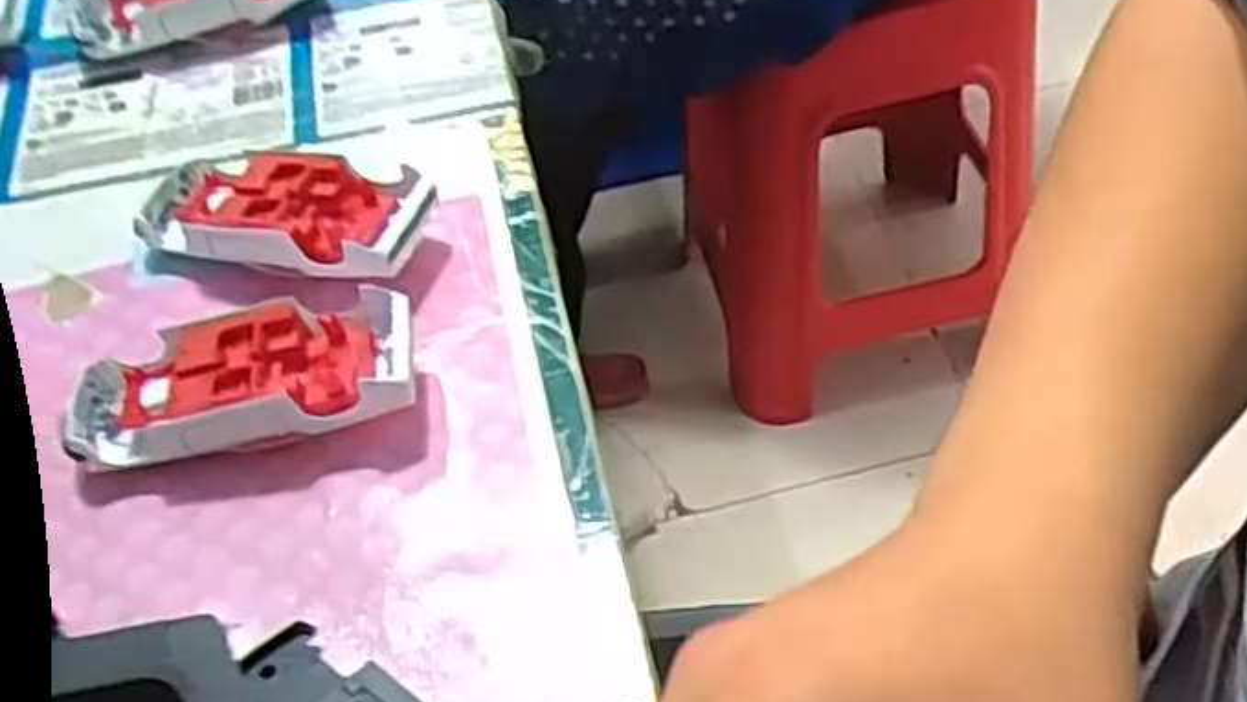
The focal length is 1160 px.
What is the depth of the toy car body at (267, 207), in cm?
50.1
